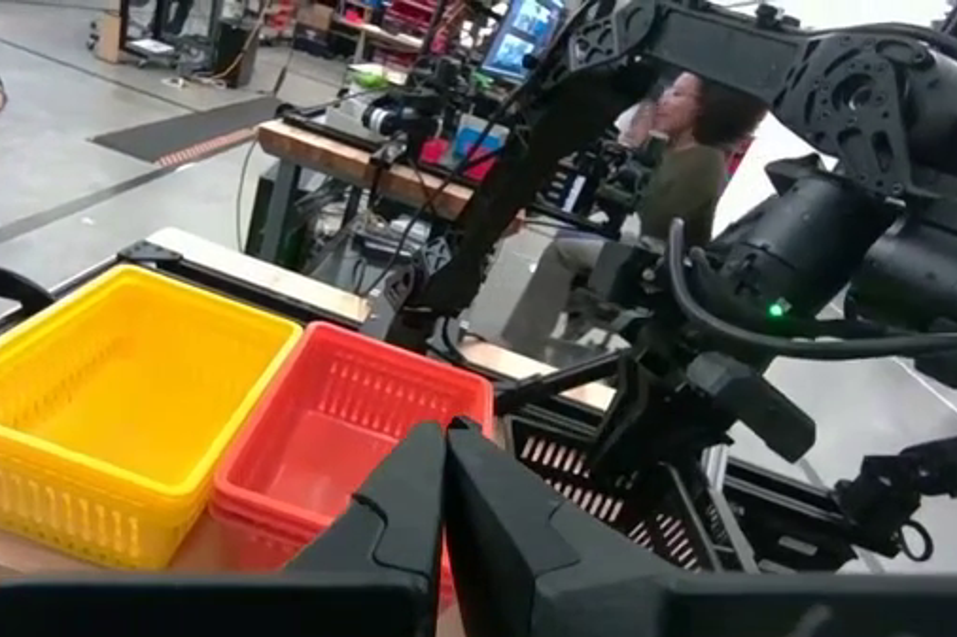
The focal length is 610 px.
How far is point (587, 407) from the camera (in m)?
0.779
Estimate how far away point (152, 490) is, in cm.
22.6
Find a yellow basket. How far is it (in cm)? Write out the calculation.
Pixel: (82, 418)
Opposite edges: (13, 530), (156, 275)
Size in the image = √((156 - 13)² + (530 - 275)²) = 292 px
Real size ≈ 15.3 cm
Distance = focal length × real size / size in the image = 610 × 15.3 / 292 = 32.0 cm
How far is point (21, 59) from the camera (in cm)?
462.2
